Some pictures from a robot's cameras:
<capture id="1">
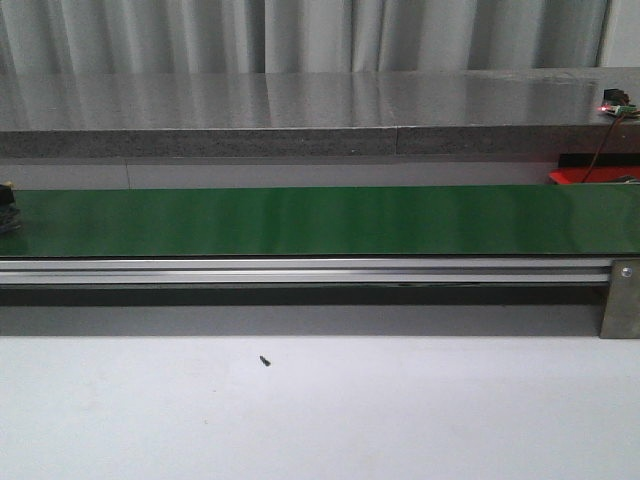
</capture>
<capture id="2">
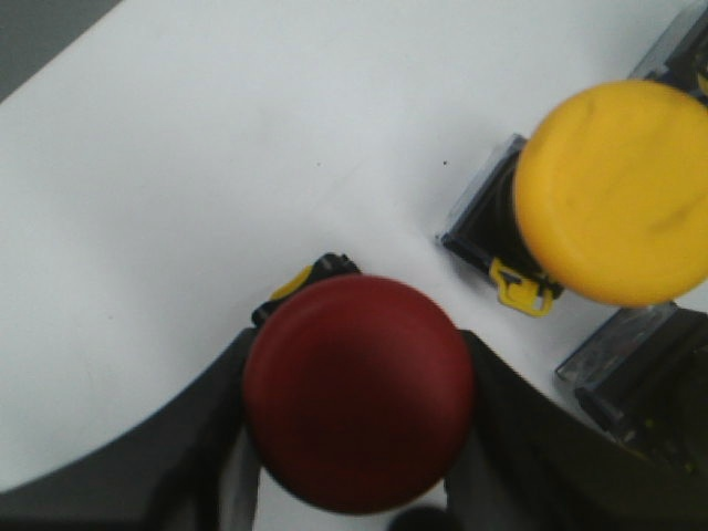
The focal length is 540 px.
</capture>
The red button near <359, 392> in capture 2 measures 0.04 m across.
